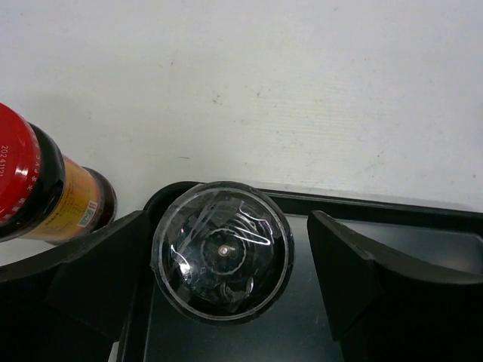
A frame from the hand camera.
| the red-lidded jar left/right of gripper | left |
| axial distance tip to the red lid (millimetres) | 14 |
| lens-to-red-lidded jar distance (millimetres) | 155 |
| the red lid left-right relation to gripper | left |
